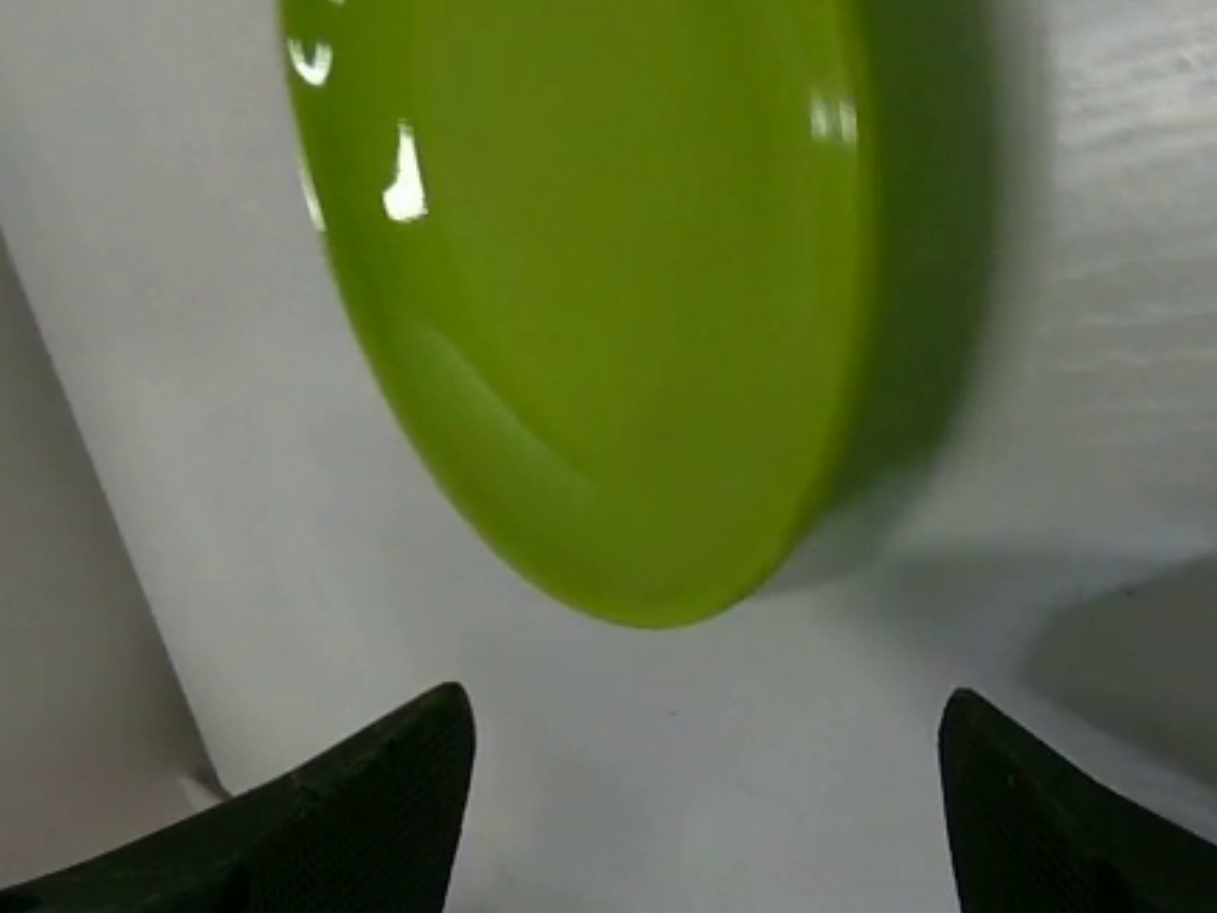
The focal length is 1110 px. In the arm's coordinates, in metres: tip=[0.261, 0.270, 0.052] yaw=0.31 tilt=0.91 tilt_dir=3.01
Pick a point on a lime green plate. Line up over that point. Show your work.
Lime green plate: at (587, 122)
Spot straight below the gripper: (868, 631)
Error right in the image ≈ -0.055 m
Error up in the image ≈ 0.067 m
Image right, in the arm's axes = (cos(yaw), sin(yaw)) = (cos(0.31), sin(0.31)) = (0.952, 0.305)
Image up, in the arm's axes = (-sin(yaw), cos(yaw)) = (-0.305, 0.952)
Move = error right · image right + error up · image up = -0.055 · (0.952, 0.305) + 0.067 · (-0.305, 0.952) = (-0.073, 0.047) m
Target = tip + move = (0.261, 0.270) + (-0.073, 0.047) = (0.188, 0.317) m
Distance to move = √((-0.073)² + 0.047²) = 0.087 m
Lined up before moving (within 0.02 m)? 0.087 ≥ 0.02, so no
